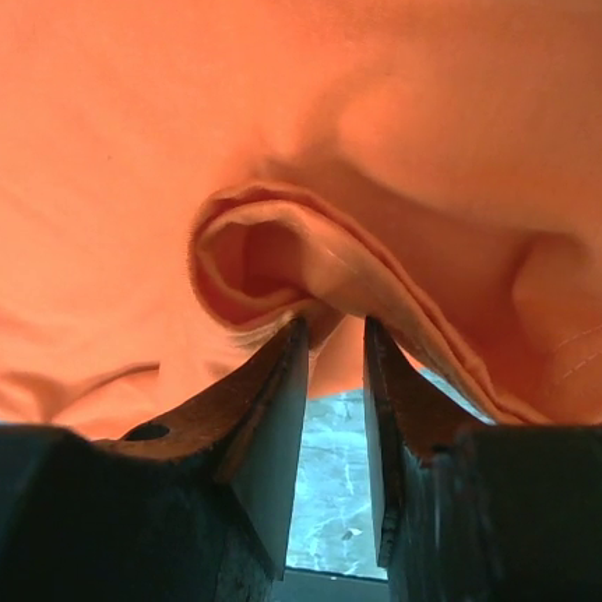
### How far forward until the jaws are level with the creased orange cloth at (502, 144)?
0.013 m

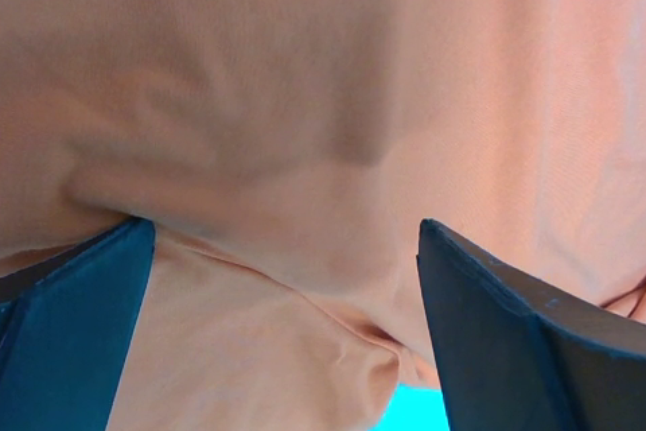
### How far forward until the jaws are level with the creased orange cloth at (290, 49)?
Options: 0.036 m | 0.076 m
0.036 m

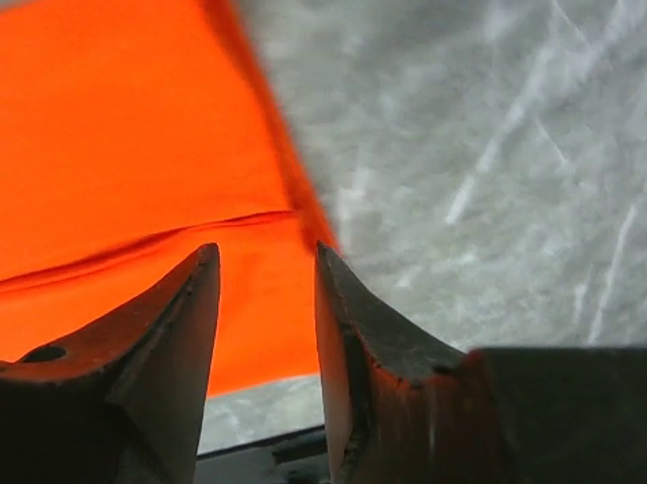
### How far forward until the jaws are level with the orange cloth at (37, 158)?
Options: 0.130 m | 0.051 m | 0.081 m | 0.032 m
0.051 m

